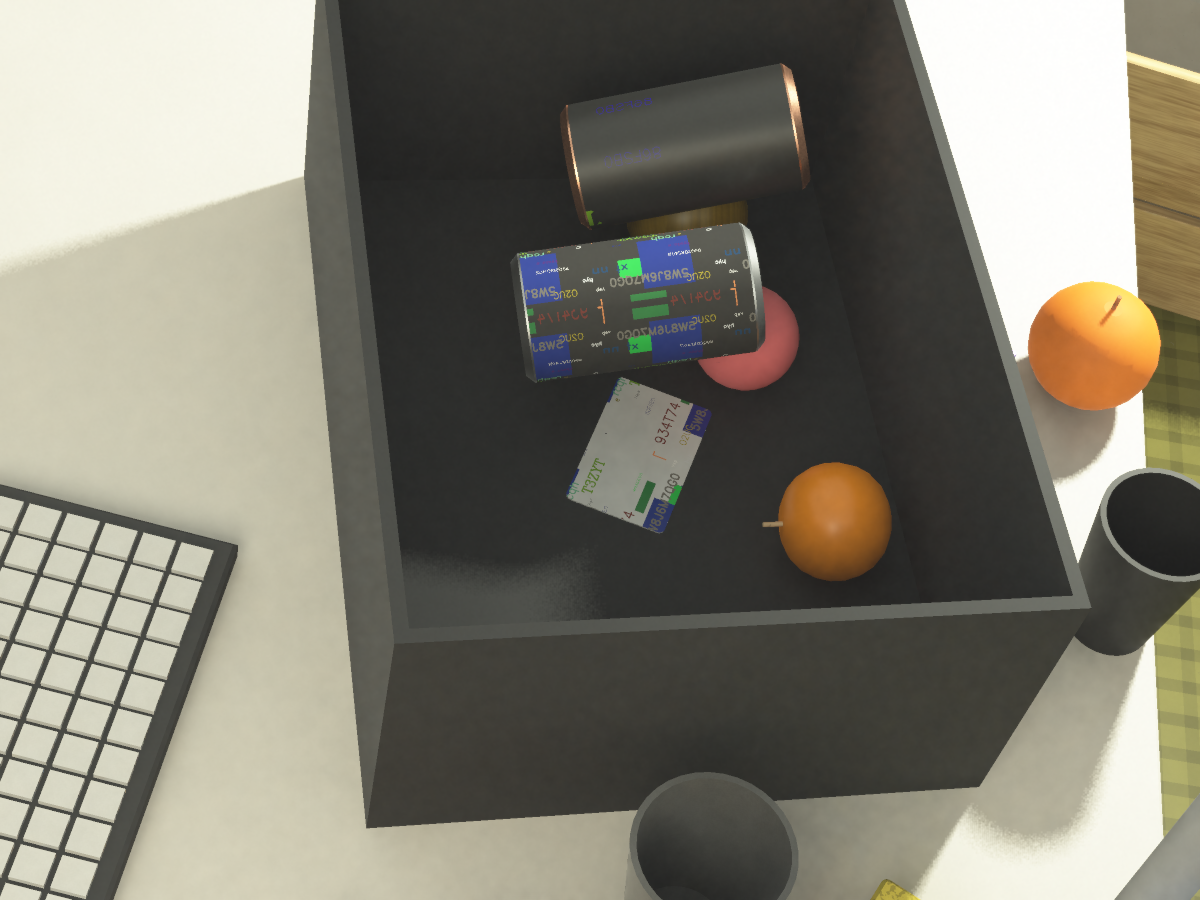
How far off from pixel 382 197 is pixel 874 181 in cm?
27.3

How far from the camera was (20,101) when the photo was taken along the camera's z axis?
1275 millimetres

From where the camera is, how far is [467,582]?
1.135 meters

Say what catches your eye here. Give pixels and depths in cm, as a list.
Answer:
- can [638, 302]: 112.5 cm

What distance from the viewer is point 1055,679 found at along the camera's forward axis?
1158mm

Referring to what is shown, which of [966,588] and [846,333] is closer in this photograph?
[966,588]

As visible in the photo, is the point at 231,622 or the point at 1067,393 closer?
the point at 231,622

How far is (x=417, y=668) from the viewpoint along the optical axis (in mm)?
936

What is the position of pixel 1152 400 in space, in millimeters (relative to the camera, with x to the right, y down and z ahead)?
(532, -48, 2195)

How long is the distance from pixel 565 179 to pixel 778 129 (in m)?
0.180

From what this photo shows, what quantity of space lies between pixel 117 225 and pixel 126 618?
0.258 m

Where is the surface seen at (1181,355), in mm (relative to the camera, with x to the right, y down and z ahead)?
(570, -93, 2234)

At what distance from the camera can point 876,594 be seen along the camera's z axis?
1.168 metres

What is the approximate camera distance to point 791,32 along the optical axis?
1227 millimetres

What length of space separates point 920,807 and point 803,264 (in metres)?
0.336

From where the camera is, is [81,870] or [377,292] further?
[377,292]

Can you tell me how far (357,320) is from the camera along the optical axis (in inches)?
39.97

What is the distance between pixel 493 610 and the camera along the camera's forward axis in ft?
3.700
